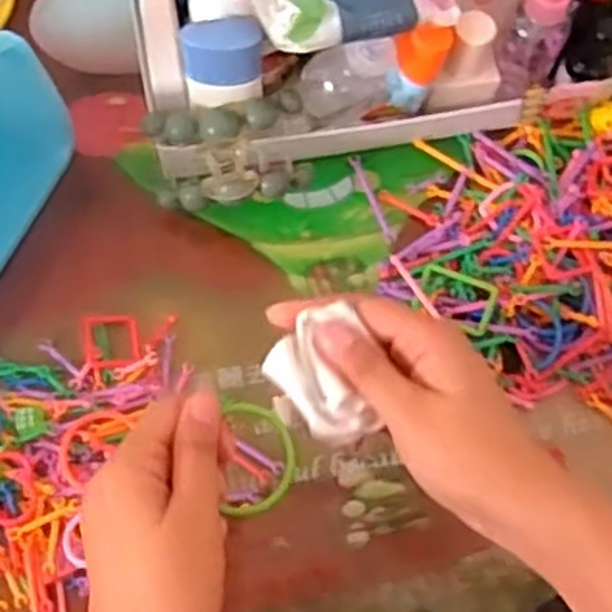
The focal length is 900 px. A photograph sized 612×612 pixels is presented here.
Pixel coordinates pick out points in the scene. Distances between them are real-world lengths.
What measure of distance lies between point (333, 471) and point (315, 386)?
14.9cm

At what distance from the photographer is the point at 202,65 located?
50.2 centimetres

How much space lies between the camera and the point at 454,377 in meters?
0.388

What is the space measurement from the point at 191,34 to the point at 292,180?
10.5 centimetres

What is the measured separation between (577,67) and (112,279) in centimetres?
32.3

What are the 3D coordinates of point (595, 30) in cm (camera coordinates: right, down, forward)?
(17.3, -16.5, 53.1)

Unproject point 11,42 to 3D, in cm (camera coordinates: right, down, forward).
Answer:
(-16.3, -14.6, 48.3)

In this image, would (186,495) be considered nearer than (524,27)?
Yes

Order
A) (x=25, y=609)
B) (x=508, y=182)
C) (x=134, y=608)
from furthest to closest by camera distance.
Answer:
1. (x=508, y=182)
2. (x=25, y=609)
3. (x=134, y=608)

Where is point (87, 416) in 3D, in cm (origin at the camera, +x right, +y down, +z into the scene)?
(-12.7, 6.3, 52.7)

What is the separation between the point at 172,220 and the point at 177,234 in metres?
0.010

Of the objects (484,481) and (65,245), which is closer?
(484,481)

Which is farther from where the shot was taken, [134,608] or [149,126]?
[149,126]

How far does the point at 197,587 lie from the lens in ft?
1.185

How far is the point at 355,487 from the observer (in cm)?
53.3

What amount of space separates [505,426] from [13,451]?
28.5 cm

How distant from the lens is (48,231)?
1.909ft

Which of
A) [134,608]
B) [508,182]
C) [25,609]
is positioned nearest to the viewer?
[134,608]

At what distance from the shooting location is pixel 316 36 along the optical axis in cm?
46.1

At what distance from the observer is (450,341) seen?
0.400m

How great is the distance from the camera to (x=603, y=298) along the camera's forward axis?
54.3 cm

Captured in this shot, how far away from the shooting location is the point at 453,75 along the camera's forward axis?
53.6 cm

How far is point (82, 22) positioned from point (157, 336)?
239mm
